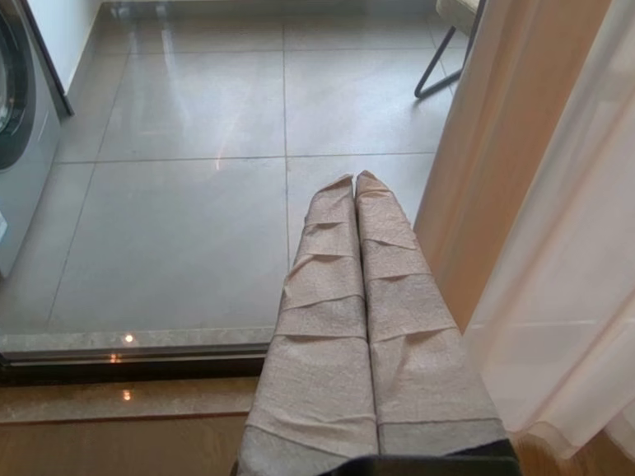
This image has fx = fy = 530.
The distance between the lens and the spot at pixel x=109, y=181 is 1498 millimetres.
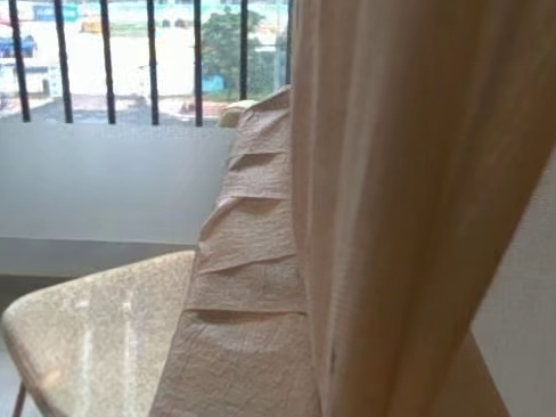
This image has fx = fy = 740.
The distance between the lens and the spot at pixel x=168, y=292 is 1482 millimetres.
